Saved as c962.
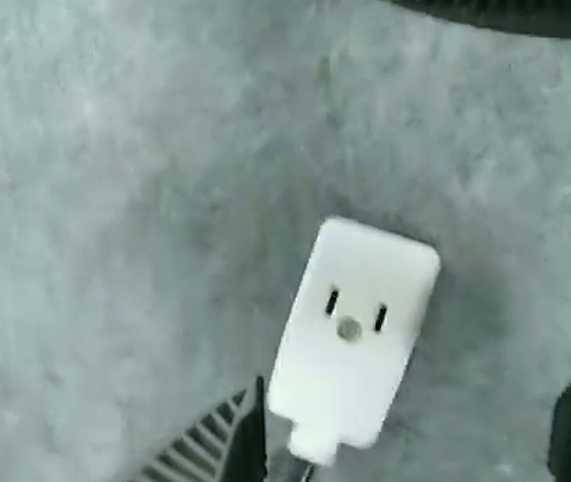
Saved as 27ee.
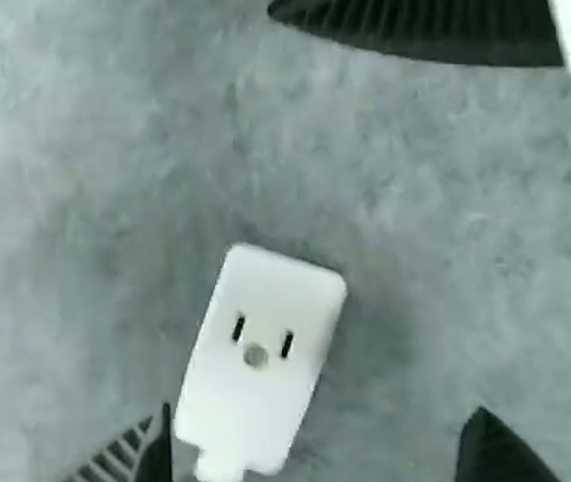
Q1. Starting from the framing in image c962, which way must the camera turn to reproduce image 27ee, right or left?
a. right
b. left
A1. a

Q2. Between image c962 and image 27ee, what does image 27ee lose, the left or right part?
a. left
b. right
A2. a

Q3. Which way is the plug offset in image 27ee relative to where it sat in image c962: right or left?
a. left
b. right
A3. a

